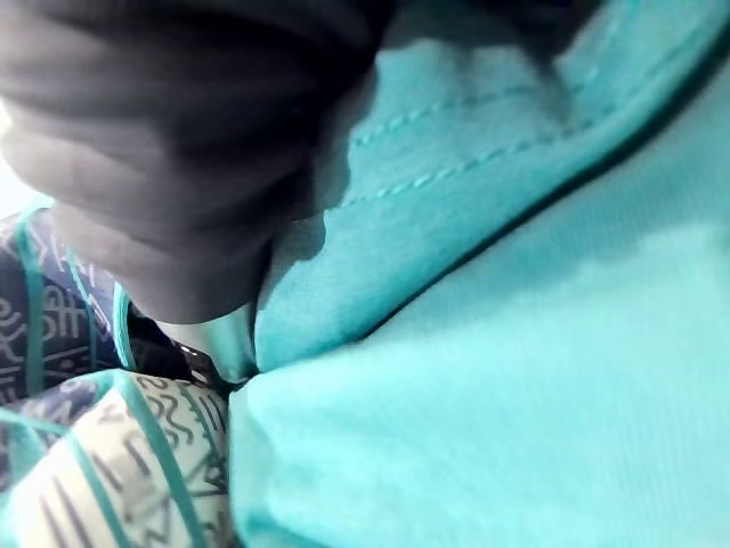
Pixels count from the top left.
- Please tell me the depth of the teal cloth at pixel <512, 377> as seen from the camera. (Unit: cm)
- 6.2 cm
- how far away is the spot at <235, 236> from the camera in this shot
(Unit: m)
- 0.062 m
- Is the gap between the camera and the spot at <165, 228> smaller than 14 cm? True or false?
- true
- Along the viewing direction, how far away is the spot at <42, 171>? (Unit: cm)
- 5.5 cm
